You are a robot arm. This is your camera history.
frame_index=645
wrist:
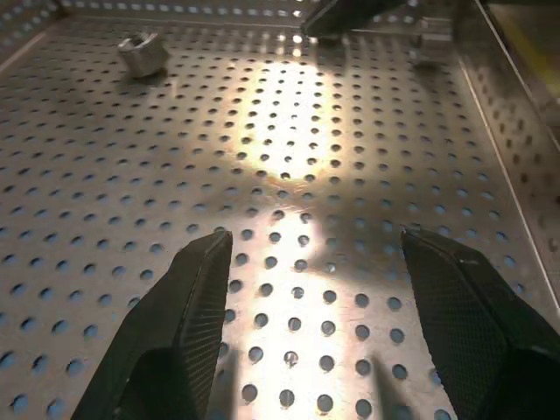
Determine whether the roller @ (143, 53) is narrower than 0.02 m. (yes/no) no
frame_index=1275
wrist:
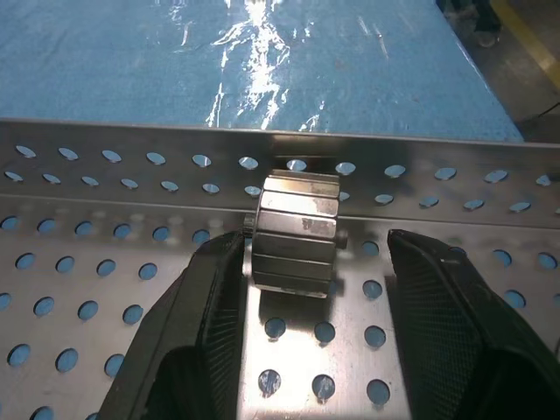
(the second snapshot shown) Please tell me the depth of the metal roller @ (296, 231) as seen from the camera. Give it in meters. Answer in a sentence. I'd say 0.090 m.
